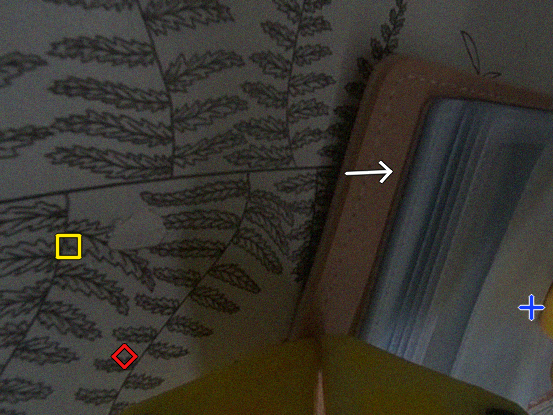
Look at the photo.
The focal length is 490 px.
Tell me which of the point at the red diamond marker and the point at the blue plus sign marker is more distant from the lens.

point at the blue plus sign marker

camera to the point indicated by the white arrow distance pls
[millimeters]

81

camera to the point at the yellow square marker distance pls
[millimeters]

63

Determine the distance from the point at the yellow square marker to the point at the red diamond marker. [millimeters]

21

